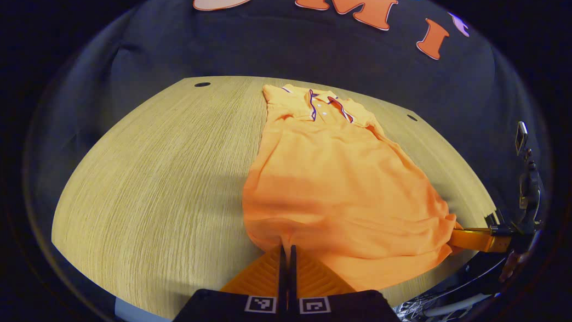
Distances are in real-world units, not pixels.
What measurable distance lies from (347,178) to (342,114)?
241mm

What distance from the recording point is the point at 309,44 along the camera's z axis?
51.8 cm

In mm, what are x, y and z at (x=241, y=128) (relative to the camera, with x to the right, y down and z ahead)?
(-78, -67, 297)

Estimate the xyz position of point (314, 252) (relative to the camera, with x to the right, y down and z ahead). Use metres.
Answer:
(0.026, 0.096, 0.142)

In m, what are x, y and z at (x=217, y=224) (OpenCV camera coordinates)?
(-0.070, 0.071, 0.156)

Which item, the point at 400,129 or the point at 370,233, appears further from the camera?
the point at 400,129

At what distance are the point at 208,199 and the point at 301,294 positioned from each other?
14.7cm

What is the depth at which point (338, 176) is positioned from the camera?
0.228 m

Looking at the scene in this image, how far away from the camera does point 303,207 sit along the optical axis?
18.2 cm

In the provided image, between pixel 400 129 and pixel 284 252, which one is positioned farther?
pixel 400 129

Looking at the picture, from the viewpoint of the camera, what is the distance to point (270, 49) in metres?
0.539

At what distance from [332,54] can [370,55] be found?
0.156m

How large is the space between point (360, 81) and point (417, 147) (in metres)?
0.438

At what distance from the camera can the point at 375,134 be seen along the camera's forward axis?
1.161ft

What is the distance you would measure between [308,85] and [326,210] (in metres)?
0.595

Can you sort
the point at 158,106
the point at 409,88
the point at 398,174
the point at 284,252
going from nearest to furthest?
the point at 284,252 → the point at 398,174 → the point at 158,106 → the point at 409,88

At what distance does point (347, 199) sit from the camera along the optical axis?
0.650ft

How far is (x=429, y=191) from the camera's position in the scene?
0.220 metres

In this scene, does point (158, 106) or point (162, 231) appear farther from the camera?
point (158, 106)

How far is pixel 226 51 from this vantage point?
0.529 meters

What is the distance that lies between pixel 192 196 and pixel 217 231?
2.28 inches

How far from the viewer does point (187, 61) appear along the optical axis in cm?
53.1

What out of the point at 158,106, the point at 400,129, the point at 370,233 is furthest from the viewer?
the point at 400,129
